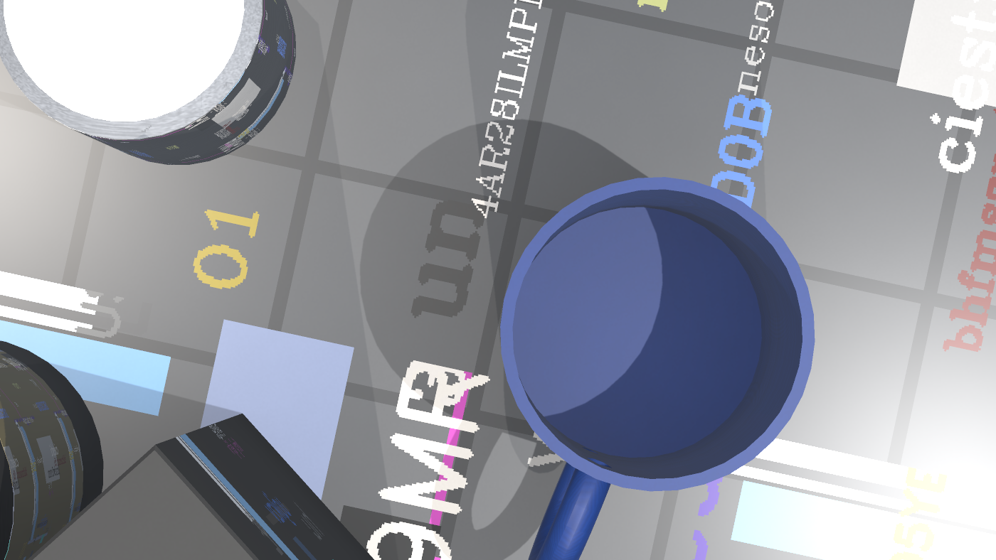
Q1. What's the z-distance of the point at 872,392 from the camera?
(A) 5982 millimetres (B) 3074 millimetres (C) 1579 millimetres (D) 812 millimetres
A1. D

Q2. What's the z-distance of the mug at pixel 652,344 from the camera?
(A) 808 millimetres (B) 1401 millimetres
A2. A

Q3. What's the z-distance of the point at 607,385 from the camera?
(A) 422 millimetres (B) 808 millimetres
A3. B

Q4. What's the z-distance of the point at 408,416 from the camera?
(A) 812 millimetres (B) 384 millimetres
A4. A

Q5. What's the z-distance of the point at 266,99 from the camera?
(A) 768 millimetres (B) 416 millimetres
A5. A

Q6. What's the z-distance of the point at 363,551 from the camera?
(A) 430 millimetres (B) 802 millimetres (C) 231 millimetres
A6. B

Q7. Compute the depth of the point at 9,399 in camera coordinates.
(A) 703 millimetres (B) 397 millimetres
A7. A

